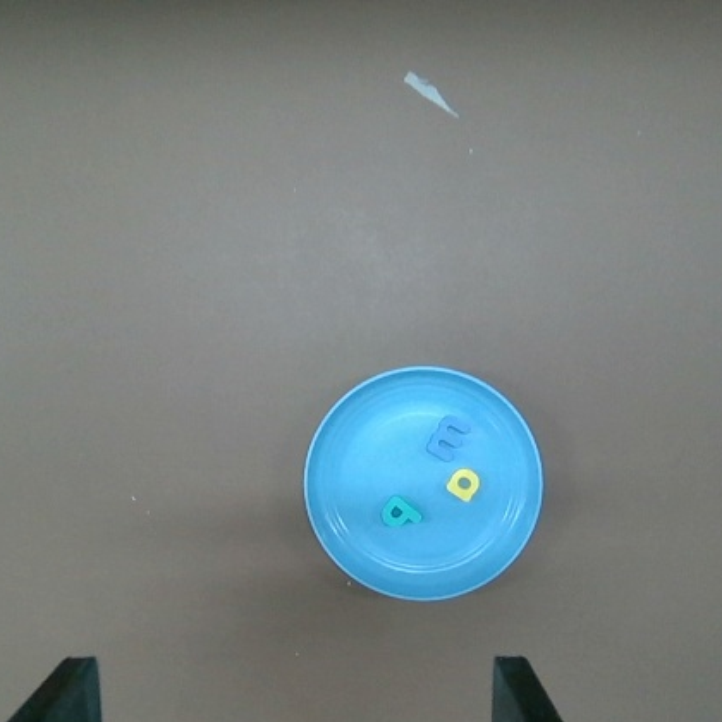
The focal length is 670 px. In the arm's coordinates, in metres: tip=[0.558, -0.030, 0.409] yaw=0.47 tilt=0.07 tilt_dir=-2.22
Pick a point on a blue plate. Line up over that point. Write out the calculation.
Blue plate: pixel (363, 456)
Going straight down, the gripper lands at: (360, 435)
Gap right in the image ≈ 0.002 m
Gap up in the image ≈ -0.019 m
Image right, in the arm's axes = (cos(yaw), sin(yaw)) = (cos(0.47), sin(0.47)) = (0.892, 0.453)
Image up, in the arm's axes = (-sin(yaw), cos(yaw)) = (-0.453, 0.892)
Move = gap right × image right + gap up × image up = 0.002 × (0.892, 0.453) + (-0.019) × (-0.453, 0.892) = (0.010, -0.016) m
Goal = tip + move = (0.558, -0.030) + (0.010, -0.016) = (0.568, -0.046) m
Length of the move = √(0.010² + (-0.016)²) = 0.019 m
Already lined up (within 0.02 m)? 0.019 < 0.02, so yes
